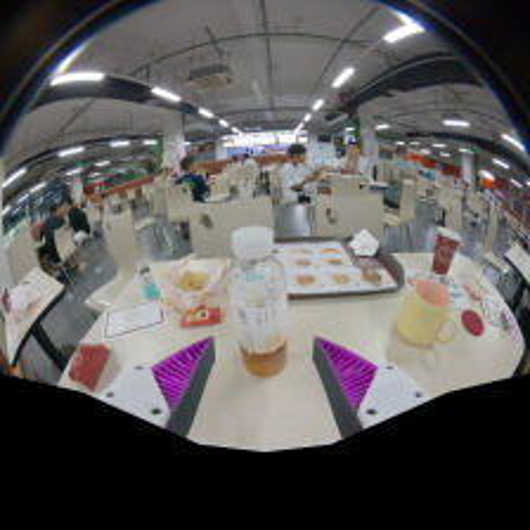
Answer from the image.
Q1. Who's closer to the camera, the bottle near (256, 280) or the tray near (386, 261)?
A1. The bottle.

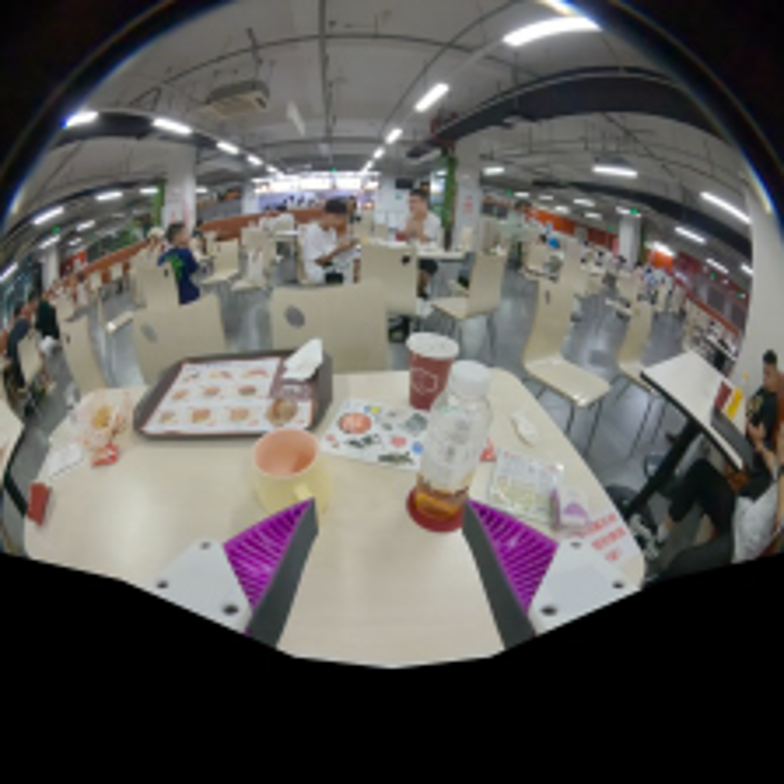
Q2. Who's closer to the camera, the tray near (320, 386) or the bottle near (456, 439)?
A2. The bottle.

